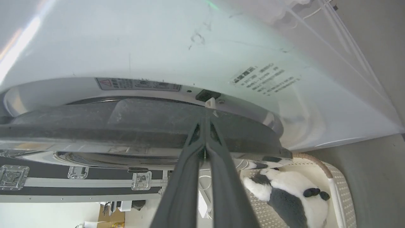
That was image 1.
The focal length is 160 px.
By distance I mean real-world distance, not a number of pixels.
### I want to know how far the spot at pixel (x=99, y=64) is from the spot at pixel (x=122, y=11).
4.4 centimeters

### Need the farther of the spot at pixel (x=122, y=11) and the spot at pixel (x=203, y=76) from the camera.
the spot at pixel (x=203, y=76)

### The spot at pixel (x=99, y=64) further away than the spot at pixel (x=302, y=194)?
nope

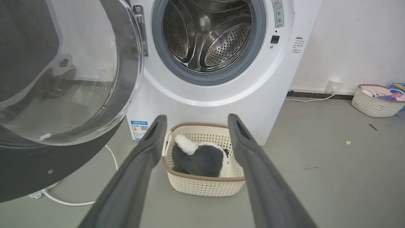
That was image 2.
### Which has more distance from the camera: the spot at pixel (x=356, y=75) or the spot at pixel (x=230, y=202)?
the spot at pixel (x=356, y=75)

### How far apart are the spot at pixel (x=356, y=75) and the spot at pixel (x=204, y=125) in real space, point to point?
126.2 centimeters

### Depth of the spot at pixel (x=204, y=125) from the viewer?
63.1 centimeters

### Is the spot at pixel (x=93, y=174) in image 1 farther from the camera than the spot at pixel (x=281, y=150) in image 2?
yep

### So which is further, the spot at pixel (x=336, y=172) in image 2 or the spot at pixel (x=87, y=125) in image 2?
the spot at pixel (x=336, y=172) in image 2

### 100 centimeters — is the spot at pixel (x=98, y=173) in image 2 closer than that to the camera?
yep

